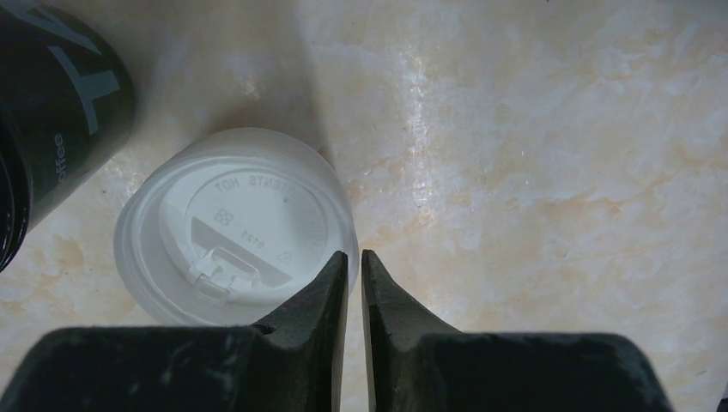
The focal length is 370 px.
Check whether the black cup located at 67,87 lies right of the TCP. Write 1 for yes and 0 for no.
0
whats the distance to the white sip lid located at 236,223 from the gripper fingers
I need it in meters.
about 0.050 meters
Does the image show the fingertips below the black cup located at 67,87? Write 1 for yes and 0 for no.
1
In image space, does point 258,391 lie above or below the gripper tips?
below
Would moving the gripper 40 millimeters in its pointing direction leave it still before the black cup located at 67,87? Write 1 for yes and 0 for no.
0
